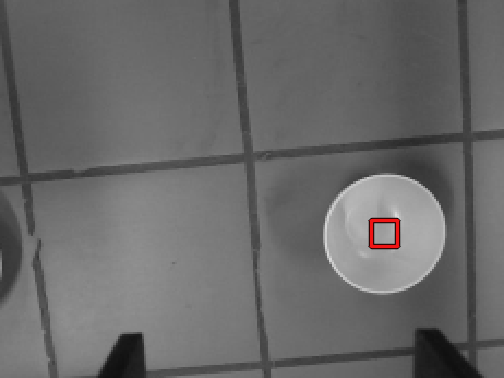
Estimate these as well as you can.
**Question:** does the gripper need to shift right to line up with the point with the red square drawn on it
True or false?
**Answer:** True.

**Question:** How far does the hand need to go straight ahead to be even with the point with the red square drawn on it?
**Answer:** ~327 mm.

